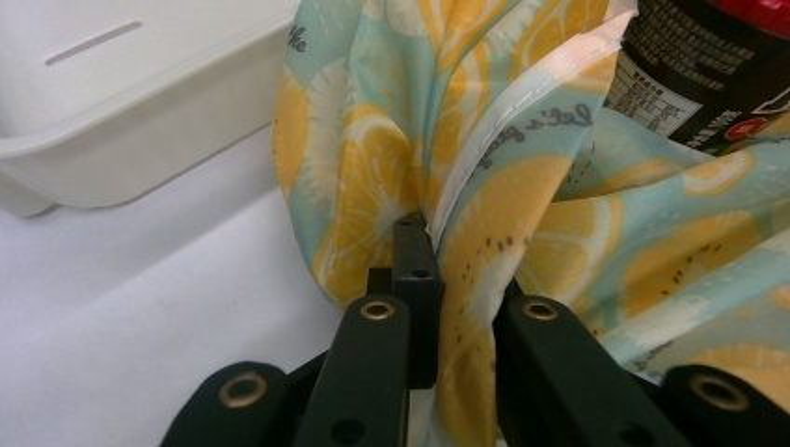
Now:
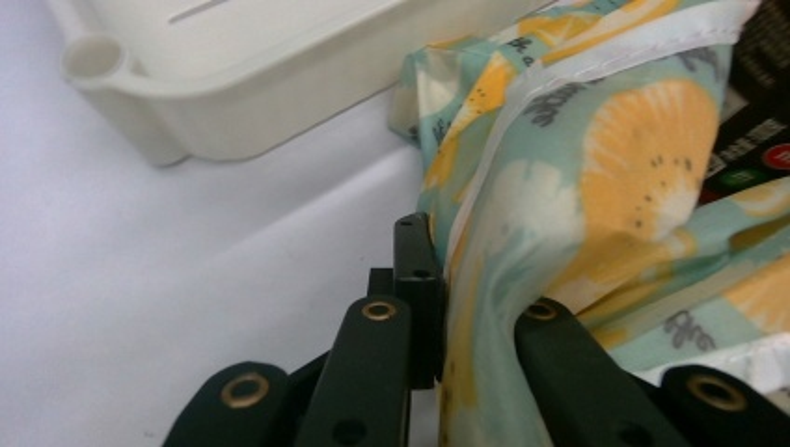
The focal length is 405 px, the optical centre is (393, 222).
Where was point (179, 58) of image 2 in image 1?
[55, 102]
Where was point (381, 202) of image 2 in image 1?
[257, 241]
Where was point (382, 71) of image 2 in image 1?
[256, 110]
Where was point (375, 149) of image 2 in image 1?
[255, 188]
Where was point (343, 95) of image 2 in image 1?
[216, 136]
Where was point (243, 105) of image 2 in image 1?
[90, 158]
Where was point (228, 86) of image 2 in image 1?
[61, 144]
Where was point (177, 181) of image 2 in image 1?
[46, 231]
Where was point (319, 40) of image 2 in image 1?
[162, 91]
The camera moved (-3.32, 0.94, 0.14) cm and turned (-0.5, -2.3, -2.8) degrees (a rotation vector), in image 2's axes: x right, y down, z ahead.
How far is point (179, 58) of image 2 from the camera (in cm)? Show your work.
Match in image 1: (55, 102)
Lens distortion: small
Corrected for the turn = (55, 102) rotated by (0.5, 2.3, 2.8) degrees = (87, 86)
Shift in x = 87 - 179 = -92 px
Pixels from centre = 87 - 393 = -306 px
Depth = (focal length · move right - pixels from centre · move ahead) / shift = (405 · (-3.32) - (-306) · 0.14) / (-92) = (-1344.6 - (-42.84)) / (-92) = -1301.76 / (-92) = 14.1 cm
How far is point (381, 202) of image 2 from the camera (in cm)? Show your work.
Match in image 1: (257, 241)
Lens distortion: small
Corrected for the turn = (257, 241) rotated by (0.5, 2.3, 2.8) degrees = (274, 231)
Shift in x = 274 - 381 = -107 px
Pixels from centre = 274 - 393 = -119 px
Depth = (focal length · move right - pixels from centre · move ahead) / shift = (405 · (-3.32) - (-119) · 0.14) / (-107) = (-1344.6 - (-16.66)) / (-107) = -1327.94 / (-107) = 12.4 cm
